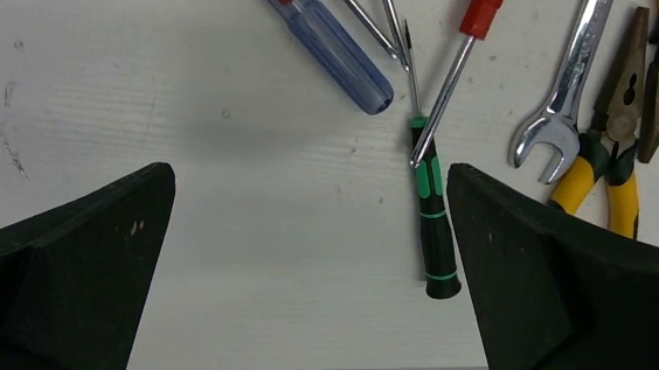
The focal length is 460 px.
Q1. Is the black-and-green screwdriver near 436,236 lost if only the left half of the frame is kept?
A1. yes

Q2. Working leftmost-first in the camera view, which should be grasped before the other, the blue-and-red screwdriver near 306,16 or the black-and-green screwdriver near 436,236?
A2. the blue-and-red screwdriver

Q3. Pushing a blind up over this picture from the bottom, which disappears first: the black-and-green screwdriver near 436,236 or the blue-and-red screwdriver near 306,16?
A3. the black-and-green screwdriver

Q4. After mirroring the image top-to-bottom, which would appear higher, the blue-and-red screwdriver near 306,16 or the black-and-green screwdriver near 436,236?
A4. the black-and-green screwdriver

